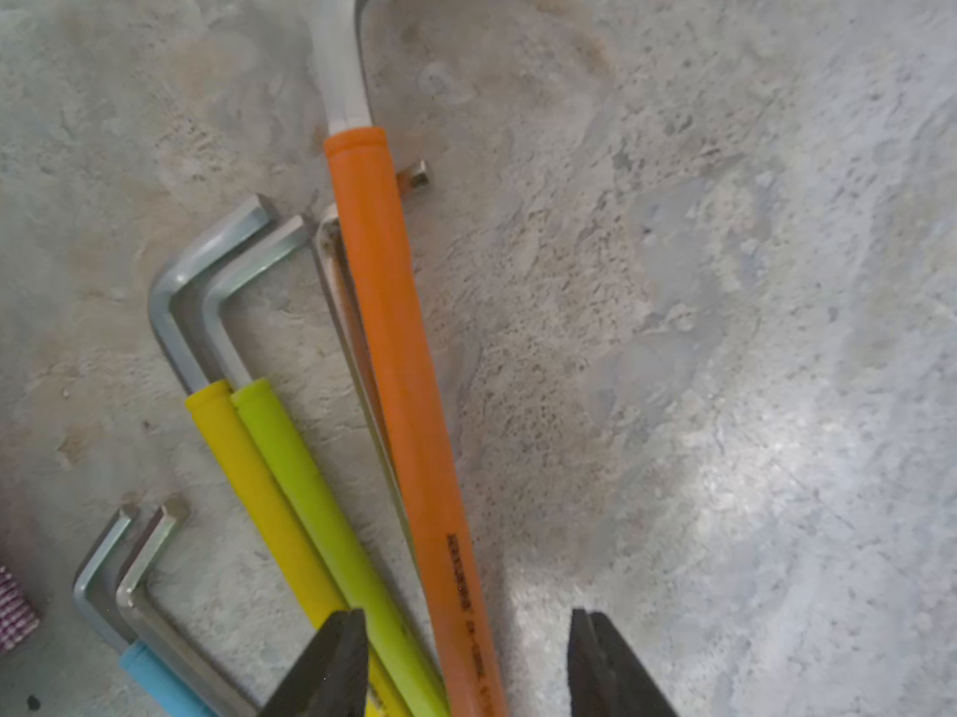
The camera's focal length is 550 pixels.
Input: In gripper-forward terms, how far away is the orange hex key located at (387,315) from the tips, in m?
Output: 0.024
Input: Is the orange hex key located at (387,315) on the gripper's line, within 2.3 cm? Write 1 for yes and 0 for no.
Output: 0
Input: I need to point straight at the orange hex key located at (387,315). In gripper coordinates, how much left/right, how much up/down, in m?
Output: left 0.016, then up 0.044
